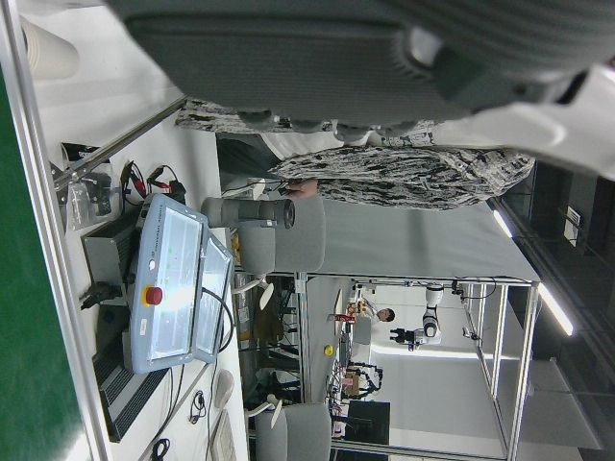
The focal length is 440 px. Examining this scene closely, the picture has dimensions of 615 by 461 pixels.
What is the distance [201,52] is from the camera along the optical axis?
8.6 cm

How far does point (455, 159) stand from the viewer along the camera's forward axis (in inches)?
41.08

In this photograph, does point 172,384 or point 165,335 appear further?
point 172,384

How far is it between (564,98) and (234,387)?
1346mm

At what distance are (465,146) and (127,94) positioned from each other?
0.745 metres

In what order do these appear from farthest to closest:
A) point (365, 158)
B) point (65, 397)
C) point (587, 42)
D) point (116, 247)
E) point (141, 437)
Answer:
point (365, 158) → point (141, 437) → point (116, 247) → point (65, 397) → point (587, 42)

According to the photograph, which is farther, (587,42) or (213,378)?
(213,378)

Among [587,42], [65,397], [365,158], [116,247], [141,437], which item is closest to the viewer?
[587,42]

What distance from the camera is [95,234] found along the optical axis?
718mm

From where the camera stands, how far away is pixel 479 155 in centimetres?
104.7

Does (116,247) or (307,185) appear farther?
(307,185)

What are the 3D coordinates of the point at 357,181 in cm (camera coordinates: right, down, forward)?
(14.2, -13.8, 129.0)

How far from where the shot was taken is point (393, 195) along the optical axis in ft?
4.171

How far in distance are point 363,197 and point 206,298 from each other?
1.921 ft

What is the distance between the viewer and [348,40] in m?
0.077

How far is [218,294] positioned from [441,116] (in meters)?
1.017

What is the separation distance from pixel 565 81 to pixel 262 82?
2.27 inches

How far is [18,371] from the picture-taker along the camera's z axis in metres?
0.252

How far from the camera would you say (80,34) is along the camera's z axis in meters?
0.711

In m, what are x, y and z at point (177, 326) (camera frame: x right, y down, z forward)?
(-0.250, 0.185, 0.845)

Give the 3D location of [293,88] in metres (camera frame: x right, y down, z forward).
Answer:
(-0.003, -0.029, 0.093)

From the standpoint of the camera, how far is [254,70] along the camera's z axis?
89 mm

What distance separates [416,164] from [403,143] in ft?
0.292
